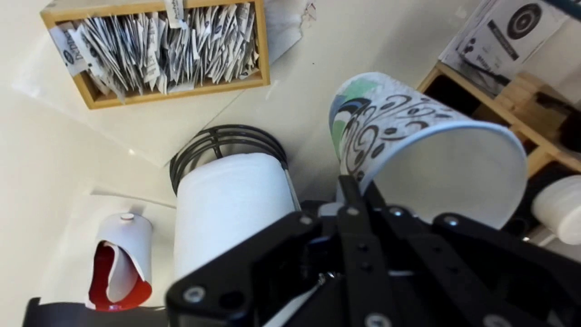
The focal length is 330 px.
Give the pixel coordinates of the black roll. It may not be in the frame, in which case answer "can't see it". can't see it
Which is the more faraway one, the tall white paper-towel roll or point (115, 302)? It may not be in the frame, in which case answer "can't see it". point (115, 302)
